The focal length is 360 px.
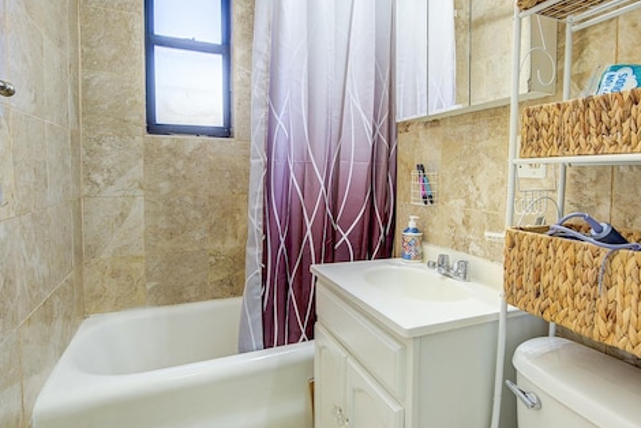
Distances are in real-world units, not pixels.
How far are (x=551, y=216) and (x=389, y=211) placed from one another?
0.82m

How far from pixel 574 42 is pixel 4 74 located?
146 centimetres

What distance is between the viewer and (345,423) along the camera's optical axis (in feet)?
3.80

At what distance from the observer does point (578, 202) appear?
874 mm

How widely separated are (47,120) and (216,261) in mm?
1036

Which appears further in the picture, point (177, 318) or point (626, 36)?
point (177, 318)

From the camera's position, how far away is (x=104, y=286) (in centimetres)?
189

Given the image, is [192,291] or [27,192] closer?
[27,192]

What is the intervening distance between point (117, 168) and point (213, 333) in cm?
99

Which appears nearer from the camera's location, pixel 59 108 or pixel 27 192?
pixel 27 192

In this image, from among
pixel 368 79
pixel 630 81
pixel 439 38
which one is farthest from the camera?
pixel 368 79

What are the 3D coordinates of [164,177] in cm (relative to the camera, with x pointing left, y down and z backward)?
(79, -19, -193)

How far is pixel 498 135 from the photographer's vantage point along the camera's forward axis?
1.11 meters

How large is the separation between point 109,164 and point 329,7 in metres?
1.28

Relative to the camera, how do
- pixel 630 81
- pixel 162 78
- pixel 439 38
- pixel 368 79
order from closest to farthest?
1. pixel 630 81
2. pixel 439 38
3. pixel 368 79
4. pixel 162 78

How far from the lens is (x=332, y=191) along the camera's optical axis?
1.66 meters

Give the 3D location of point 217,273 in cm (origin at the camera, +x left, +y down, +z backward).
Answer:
(56, 32, -208)

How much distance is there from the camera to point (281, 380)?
4.94ft

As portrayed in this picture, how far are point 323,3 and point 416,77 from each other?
1.73ft

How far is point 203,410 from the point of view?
1411 mm

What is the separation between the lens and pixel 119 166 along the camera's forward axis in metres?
1.84

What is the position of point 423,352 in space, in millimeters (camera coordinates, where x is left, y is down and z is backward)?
(-239, 314, -845)

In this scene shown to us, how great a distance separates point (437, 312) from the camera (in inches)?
35.6
